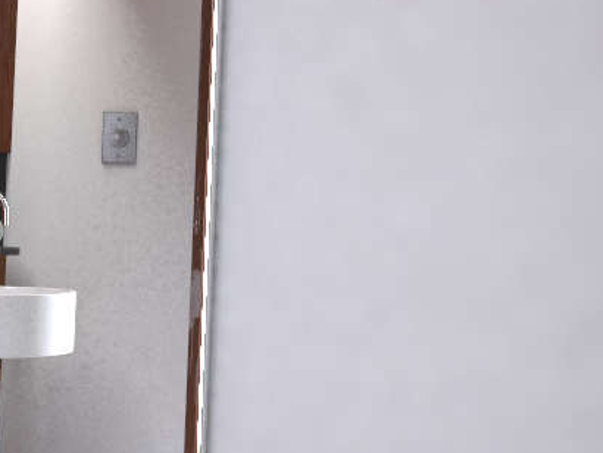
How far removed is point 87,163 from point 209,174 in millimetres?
145

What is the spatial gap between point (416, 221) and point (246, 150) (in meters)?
0.21

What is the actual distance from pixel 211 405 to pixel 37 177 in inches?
13.0

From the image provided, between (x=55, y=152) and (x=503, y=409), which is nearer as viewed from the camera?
(x=503, y=409)

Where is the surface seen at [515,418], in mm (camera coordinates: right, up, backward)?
(237, -213, -1438)

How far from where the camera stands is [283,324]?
1.50 meters

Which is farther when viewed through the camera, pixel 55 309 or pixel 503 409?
pixel 55 309

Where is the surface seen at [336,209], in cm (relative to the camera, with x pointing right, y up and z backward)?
(4, 2, -149)

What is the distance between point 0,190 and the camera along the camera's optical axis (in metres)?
1.56

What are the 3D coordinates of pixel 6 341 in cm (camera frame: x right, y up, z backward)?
(-33, -13, -155)

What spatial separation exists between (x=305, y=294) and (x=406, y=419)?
0.59ft

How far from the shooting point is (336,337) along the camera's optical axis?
1485 millimetres

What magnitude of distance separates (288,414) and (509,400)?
25 centimetres

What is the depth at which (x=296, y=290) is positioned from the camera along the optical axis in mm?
1496

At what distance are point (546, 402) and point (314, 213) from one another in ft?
1.10

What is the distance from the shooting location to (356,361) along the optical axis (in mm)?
1480

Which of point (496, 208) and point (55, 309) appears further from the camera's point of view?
point (55, 309)

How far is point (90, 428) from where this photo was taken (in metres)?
1.53

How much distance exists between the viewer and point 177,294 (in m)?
1.51

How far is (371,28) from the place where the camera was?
1.48 meters

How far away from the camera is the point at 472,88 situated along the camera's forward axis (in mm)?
1450
